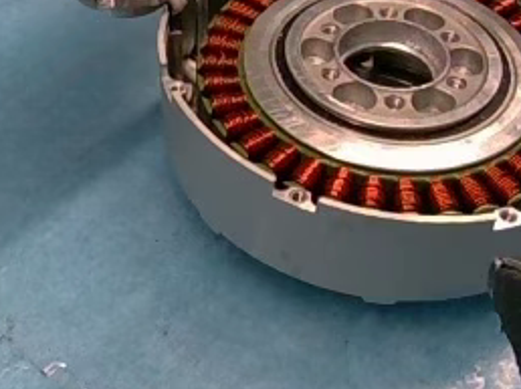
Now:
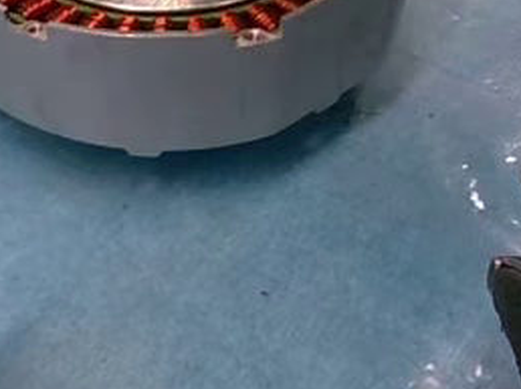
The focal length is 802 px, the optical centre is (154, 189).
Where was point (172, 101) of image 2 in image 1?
[414, 265]
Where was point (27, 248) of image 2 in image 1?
[262, 383]
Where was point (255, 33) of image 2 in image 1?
[500, 211]
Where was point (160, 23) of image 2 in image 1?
[398, 183]
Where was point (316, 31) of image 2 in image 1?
out of view
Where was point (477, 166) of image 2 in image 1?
out of view
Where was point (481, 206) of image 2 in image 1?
out of view
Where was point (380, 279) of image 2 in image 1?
out of view
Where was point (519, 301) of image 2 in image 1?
on the gripper
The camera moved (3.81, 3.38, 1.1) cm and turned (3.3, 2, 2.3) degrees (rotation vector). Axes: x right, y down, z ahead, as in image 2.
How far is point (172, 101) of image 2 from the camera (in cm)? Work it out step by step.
Same point in image 1: (414, 265)
Lens distortion: small
With the camera's turn undone = (414, 265) rotated by (-3.3, -2, -2.3) degrees = (389, 301)
Disparity in x = 389 - 172 = 217 px
Pixels from centre = 389 - 154 = 235 px
Depth = (focal length · move right - pixels from centre · move ahead) / disparity = (802 · 3.81 - 235 · 1.1) / 217 = (3055.62 - 258.5) / 217 = 2797.12 / 217 = 12.9 cm
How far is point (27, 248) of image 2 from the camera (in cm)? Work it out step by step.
Same point in image 1: (262, 383)
Lens distortion: small
With the camera's turn undone = (262, 383) rotated by (-3.3, -2, -2.3) degrees = (244, 428)
Disparity in x = 244 - 27 = 217 px
Pixels from centre = 244 - 154 = 90 px
Depth = (focal length · move right - pixels from centre · move ahead) / disparity = (802 · 3.81 - 90 · 1.1) / 217 = (3055.62 - 99) / 217 = 2956.62 / 217 = 13.6 cm
